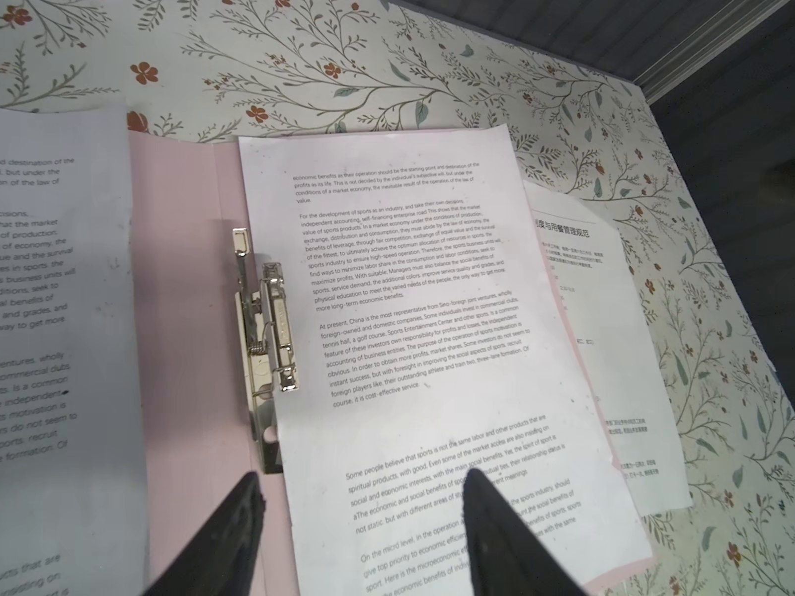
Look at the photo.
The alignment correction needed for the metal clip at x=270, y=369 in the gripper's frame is 51 mm left and 33 mm down.
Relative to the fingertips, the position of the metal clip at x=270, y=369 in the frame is higher.
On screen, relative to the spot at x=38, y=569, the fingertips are higher.
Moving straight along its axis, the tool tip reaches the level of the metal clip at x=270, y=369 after 95 mm.
